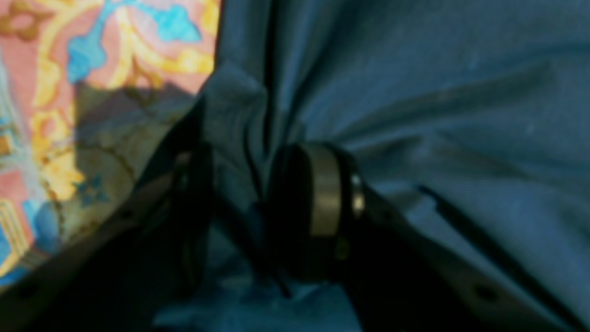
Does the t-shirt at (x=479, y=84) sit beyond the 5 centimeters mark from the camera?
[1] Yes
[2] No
[1]
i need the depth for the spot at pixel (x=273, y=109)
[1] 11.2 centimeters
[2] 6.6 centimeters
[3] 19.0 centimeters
[1]
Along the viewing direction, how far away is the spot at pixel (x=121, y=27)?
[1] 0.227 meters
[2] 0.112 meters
[2]
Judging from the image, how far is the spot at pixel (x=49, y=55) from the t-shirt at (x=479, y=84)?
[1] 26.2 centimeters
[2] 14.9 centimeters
[2]
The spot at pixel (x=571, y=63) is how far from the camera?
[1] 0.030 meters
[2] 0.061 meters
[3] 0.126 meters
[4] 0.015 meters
[3]
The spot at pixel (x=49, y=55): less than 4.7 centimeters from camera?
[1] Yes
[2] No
[2]
